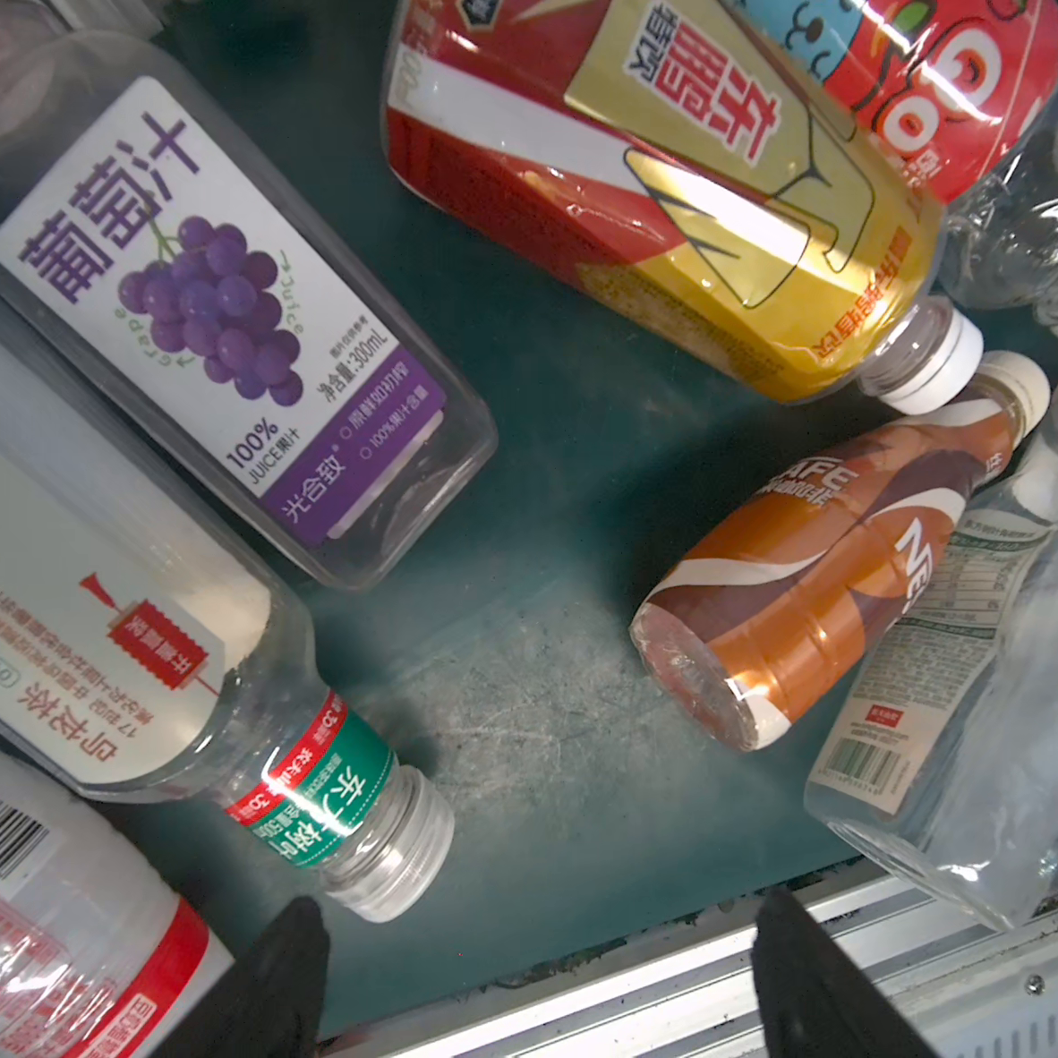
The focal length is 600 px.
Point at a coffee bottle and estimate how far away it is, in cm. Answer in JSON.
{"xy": [815, 559], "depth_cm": 18.5}
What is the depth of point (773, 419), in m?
0.22
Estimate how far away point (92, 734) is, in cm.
13.1
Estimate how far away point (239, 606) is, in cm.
14.8
